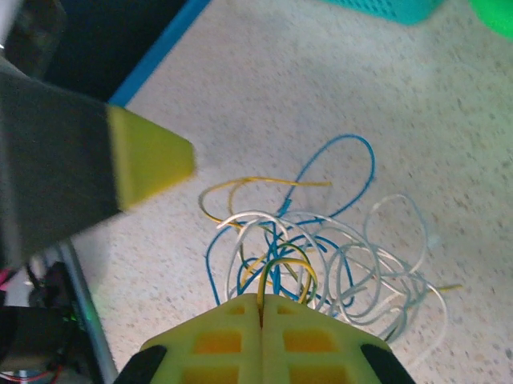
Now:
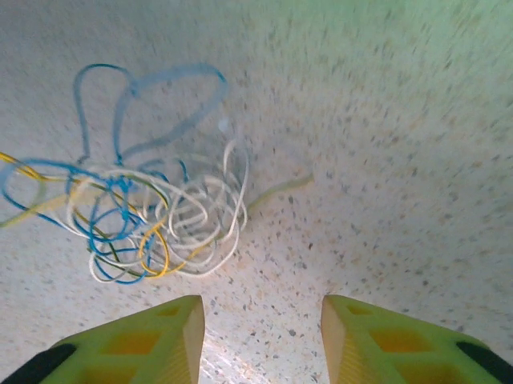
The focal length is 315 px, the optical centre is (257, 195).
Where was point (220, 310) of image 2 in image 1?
out of view
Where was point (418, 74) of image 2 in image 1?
out of view
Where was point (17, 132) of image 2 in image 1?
[209, 176]
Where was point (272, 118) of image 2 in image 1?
[494, 255]
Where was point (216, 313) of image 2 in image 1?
out of view
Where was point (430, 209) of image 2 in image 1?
out of view
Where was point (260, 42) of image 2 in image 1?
[489, 168]
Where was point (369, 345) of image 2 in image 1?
on the gripper
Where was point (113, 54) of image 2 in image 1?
[316, 132]
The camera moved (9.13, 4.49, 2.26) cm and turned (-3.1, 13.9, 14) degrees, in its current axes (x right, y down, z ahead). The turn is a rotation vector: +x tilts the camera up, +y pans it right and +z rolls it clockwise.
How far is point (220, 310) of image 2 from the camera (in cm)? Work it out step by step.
Match in image 1: out of view, so can't triangulate
Depth ≈ 18.7 cm
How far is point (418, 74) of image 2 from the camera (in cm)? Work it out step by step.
Match in image 1: out of view, so can't triangulate
Depth ≈ 17.6 cm
